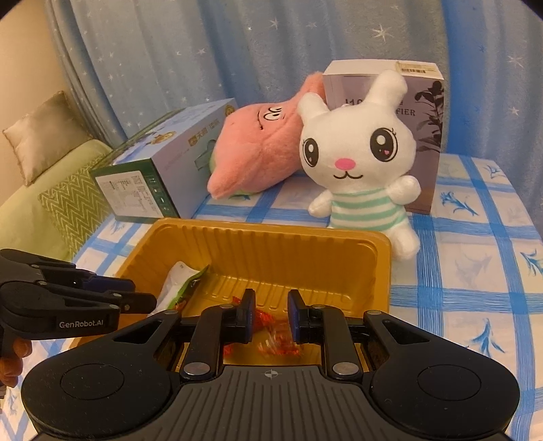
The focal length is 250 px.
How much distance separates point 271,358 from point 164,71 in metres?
0.83

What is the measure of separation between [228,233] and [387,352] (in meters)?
0.22

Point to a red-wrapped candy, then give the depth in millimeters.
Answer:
(282,349), 206 millimeters

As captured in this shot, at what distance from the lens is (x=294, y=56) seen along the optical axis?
1.494ft

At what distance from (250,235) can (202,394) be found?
207mm

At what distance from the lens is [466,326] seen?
0.18 meters

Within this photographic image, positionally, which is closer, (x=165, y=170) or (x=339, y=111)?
(x=339, y=111)

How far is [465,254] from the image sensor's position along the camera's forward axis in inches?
9.18

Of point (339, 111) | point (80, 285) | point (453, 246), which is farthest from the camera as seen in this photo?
point (453, 246)

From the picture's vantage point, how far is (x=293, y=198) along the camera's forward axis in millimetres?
382

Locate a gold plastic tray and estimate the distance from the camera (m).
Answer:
[272,229], 0.242 m

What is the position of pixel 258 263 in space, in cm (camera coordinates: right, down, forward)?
(-1.3, 3.1, 26.8)

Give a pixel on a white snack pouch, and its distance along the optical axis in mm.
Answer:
(180, 278), 287 mm

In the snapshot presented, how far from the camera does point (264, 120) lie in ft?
1.10

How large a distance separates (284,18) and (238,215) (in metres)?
0.44

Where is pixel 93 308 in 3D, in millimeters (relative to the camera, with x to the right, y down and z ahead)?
(-110, 46, 125)

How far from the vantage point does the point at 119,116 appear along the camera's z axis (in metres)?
0.96

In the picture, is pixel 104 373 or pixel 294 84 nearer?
pixel 104 373

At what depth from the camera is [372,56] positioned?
0.32 meters

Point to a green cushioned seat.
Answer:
(51, 204)

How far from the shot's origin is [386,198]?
217mm
